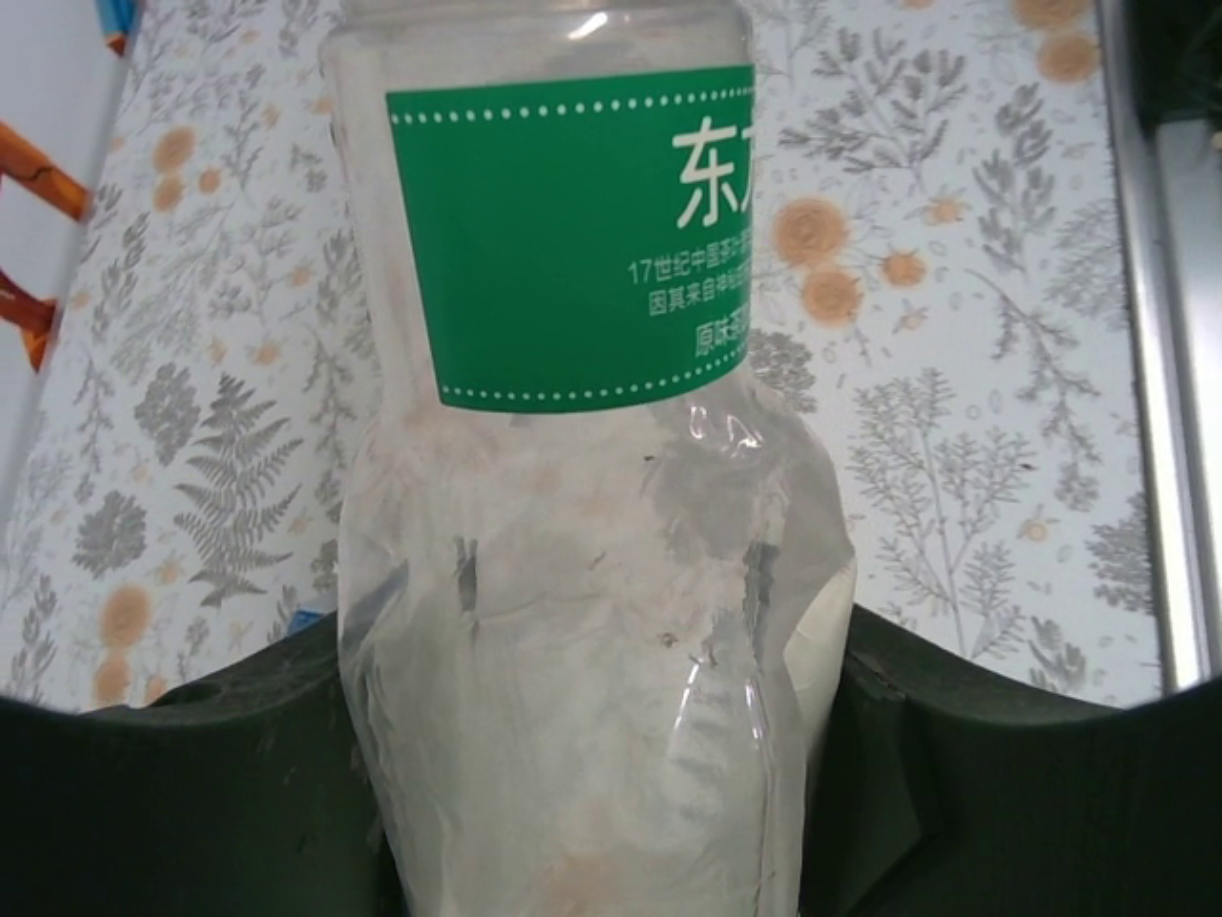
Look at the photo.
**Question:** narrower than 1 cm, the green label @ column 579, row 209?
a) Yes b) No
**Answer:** b)

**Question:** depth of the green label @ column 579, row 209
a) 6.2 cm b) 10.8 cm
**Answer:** a)

